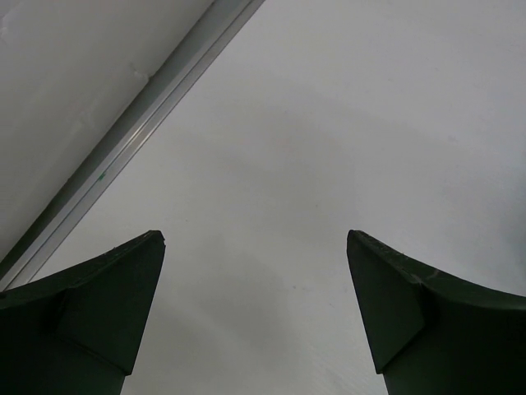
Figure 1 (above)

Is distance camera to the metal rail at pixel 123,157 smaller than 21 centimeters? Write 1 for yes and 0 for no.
0
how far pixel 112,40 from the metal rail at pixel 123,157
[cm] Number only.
12.7
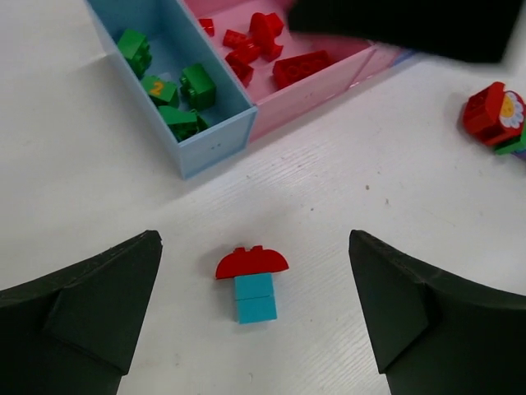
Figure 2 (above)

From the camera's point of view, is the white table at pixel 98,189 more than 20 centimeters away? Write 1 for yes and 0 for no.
1
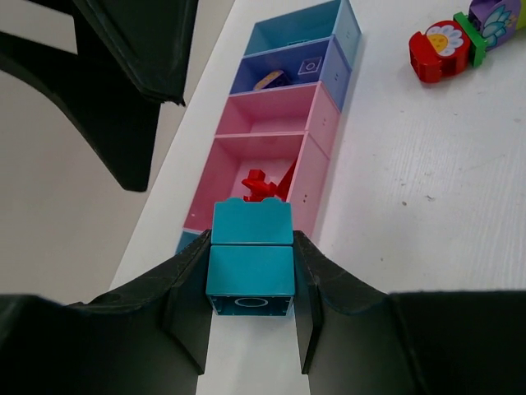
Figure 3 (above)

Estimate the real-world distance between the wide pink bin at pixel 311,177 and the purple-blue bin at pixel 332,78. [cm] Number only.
14.7
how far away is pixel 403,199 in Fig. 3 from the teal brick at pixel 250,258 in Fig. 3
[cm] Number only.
30.9
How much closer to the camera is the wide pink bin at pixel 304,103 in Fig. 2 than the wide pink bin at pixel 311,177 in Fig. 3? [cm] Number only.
8.2
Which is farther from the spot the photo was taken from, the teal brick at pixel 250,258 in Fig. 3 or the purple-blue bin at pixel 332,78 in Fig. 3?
purple-blue bin
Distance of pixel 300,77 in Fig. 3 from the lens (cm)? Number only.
48.0
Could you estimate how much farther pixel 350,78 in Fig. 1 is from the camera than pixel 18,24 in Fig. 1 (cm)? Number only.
6.5
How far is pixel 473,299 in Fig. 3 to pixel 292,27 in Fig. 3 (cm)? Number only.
58.1
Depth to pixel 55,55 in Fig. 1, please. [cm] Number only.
29.5
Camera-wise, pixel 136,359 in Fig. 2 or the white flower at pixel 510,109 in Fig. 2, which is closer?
pixel 136,359 in Fig. 2
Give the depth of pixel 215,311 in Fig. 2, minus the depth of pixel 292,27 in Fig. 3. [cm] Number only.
-24.6
